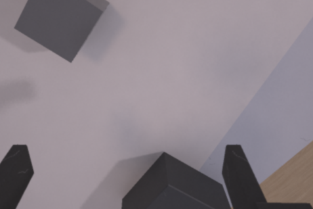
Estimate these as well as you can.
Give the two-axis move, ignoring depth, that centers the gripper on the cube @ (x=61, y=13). left: 1.7 inches, up: 1.8 inches
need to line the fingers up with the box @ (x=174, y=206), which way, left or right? right
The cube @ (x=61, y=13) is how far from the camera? 6.5 inches
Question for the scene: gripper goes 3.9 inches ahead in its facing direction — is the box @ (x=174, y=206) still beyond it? no
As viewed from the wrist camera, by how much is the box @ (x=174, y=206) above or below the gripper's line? down: 4.5 inches
